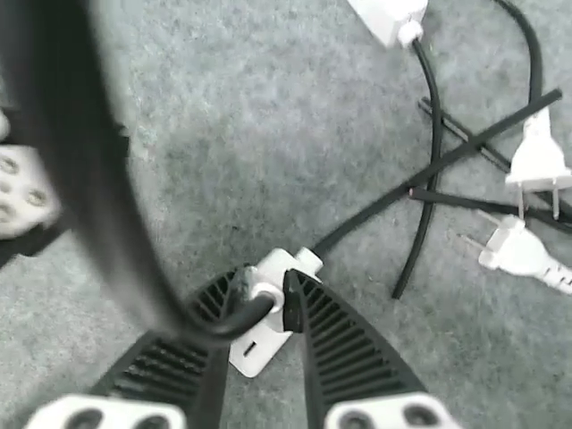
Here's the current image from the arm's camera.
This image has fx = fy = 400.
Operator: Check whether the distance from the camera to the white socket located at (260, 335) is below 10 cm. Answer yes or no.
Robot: No.
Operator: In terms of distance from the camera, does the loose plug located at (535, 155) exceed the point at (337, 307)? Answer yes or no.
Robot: Yes.
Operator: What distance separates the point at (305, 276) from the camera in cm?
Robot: 12.9
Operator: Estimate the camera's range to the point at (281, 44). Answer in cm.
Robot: 22.6
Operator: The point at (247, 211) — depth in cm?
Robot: 21.3
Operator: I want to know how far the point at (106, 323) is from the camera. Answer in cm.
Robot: 20.6
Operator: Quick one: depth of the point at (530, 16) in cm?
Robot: 20.9
